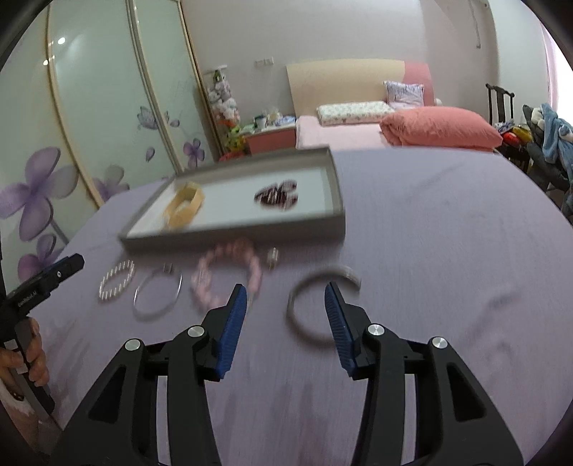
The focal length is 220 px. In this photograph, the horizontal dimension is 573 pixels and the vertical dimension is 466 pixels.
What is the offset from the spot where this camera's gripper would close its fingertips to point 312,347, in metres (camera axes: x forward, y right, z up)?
(0.017, 0.018, -0.047)

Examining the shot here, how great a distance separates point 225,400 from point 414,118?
4.198 feet

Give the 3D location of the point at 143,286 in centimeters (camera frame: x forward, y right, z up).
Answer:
(22.5, -17.5, -6.6)

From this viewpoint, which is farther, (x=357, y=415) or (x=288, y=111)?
(x=288, y=111)

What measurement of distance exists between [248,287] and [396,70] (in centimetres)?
235.5

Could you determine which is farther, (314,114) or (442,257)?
(314,114)

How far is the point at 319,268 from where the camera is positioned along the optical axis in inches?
8.00

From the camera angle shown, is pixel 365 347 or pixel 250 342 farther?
pixel 250 342

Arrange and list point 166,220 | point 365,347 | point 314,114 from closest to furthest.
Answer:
point 365,347 < point 166,220 < point 314,114

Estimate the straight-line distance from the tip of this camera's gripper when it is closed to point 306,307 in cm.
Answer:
5.4

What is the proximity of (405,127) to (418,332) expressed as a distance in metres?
1.10

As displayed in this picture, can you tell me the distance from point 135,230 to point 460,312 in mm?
437

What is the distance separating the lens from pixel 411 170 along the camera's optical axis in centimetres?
31.5

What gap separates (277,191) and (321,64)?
2.01 metres

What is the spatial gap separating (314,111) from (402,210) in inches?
79.28

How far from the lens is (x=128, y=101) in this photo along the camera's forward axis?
0.94 m

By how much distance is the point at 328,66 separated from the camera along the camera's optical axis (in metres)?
1.61

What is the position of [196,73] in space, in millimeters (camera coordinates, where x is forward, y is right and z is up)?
(1664, -906, 1601)

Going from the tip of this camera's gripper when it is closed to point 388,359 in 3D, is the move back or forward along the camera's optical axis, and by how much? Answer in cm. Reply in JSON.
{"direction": "back", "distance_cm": 7.1}

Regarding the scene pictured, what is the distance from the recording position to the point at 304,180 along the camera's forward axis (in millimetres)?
341

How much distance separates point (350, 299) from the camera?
0.17 meters

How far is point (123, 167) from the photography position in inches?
38.69

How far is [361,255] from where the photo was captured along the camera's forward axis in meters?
0.21

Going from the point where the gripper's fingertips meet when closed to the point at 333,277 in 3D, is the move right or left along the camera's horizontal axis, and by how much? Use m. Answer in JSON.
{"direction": "right", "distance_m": 0.041}

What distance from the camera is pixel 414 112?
3.156ft

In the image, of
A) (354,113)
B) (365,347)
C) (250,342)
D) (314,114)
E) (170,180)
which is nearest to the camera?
(365,347)

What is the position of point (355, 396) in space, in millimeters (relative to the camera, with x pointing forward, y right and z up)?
(110, 45, -108)
